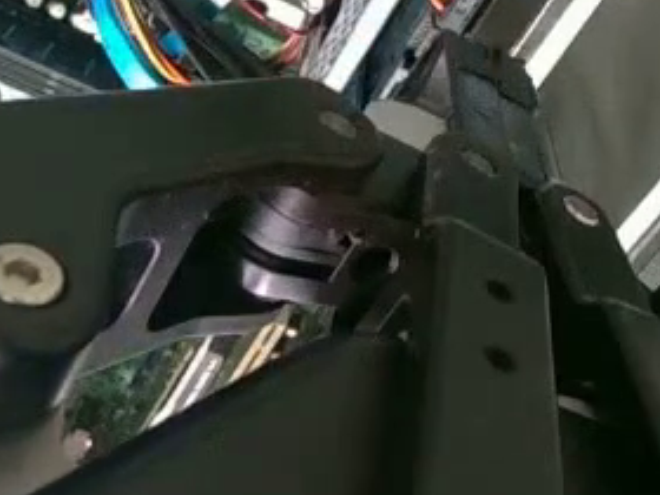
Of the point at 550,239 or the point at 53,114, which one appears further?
the point at 550,239

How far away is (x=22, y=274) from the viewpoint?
0.073 meters

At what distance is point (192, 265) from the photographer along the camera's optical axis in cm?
10.8

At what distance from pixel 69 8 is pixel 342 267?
28.7 centimetres

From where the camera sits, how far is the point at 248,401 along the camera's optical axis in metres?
0.077

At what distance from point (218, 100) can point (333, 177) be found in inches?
0.66

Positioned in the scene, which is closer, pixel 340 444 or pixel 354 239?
pixel 340 444

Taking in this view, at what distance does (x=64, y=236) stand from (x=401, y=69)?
0.504 ft

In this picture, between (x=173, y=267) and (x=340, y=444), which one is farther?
(x=173, y=267)

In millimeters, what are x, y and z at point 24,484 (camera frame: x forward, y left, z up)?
(70, 21, -17)

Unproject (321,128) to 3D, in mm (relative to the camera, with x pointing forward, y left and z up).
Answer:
(112, 1, 14)

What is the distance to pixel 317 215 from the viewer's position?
0.110m

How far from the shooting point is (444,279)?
8.9 cm

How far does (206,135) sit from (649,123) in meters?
0.217

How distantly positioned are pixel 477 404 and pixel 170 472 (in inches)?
0.96

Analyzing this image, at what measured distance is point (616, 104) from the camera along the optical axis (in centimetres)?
31.0

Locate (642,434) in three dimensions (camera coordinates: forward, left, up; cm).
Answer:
(8.8, -2.9, -1.7)

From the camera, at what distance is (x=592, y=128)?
320 millimetres

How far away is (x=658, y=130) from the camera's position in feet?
0.904

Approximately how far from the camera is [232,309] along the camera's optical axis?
109mm

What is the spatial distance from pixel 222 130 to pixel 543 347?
40 mm
